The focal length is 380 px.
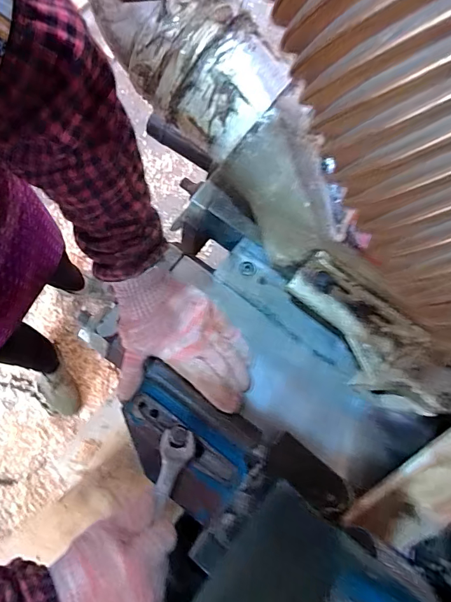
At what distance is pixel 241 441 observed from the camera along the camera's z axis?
38.7cm

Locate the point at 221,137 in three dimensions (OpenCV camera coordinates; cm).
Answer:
(-1.0, -15.5, 36.8)

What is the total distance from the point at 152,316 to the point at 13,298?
0.403 meters

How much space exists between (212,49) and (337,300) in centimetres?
25.5

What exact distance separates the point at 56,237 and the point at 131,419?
48.9cm

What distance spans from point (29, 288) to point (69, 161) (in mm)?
491

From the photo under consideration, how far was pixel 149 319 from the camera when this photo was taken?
0.379 meters

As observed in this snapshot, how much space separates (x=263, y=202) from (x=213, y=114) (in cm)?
9.4

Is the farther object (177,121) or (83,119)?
(177,121)

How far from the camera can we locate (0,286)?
0.573 m

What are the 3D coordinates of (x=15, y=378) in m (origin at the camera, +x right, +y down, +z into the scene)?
(-0.674, 0.247, 1.106)

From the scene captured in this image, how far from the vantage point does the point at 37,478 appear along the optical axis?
105.6 centimetres

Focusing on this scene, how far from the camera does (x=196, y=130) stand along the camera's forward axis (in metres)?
0.377

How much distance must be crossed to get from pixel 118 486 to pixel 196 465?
0.710 ft

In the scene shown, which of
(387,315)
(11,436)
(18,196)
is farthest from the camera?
(11,436)

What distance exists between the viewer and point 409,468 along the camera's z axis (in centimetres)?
37.2

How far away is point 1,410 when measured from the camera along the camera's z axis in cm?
108.8

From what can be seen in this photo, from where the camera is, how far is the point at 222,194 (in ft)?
1.570

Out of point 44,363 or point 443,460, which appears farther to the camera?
point 44,363

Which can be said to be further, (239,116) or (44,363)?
(44,363)

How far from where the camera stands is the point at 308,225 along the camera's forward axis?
36.3 centimetres

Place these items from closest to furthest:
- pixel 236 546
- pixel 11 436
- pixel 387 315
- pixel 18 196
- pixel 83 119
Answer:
pixel 83 119 → pixel 236 546 → pixel 387 315 → pixel 18 196 → pixel 11 436

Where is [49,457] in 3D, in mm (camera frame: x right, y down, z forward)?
(-537, 468, 1068)
